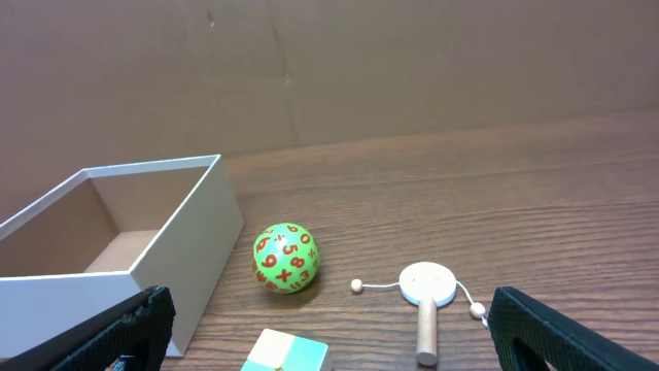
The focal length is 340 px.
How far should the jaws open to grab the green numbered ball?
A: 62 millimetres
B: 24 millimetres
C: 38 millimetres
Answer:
A
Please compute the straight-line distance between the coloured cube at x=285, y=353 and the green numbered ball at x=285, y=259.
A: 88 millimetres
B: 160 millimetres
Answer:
A
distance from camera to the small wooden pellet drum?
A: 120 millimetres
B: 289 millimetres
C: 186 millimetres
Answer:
B
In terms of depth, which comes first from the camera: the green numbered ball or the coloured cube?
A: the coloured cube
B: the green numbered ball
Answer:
A
